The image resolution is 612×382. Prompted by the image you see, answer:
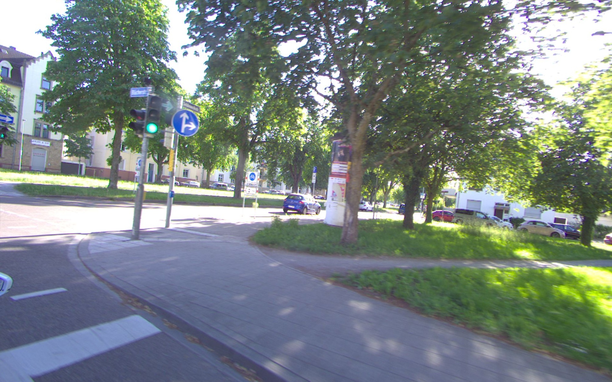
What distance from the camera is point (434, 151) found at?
658 inches

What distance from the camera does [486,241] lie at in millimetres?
15249

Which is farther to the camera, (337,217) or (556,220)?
(556,220)

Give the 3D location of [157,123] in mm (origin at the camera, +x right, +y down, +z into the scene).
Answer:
(-3267, -1603, 6852)

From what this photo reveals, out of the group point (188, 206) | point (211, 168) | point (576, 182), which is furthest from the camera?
point (211, 168)

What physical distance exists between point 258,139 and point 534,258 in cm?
2354

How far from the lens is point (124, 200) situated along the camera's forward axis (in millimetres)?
17432

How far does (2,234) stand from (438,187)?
26512 millimetres

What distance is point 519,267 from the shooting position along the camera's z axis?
327 inches

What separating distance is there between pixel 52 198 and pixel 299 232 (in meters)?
12.7

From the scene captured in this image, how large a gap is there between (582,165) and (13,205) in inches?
1130

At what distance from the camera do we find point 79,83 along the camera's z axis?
1578 cm

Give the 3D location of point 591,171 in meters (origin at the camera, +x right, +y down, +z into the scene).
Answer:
(16.85, -1.62, 18.65)

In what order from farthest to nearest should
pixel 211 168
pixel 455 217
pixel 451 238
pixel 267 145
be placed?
pixel 211 168 > pixel 455 217 > pixel 267 145 > pixel 451 238

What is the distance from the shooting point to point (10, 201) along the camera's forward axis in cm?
1134

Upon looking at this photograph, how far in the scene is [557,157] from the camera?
2392 cm

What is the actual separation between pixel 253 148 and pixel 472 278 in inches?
1089

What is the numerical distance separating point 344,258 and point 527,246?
12.2 metres

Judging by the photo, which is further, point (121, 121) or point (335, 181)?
point (121, 121)

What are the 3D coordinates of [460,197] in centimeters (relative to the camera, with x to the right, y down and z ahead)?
(2133, -23, 4373)

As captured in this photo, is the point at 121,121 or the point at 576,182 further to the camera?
the point at 576,182

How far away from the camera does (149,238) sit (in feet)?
24.2

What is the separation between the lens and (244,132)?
27.8 m
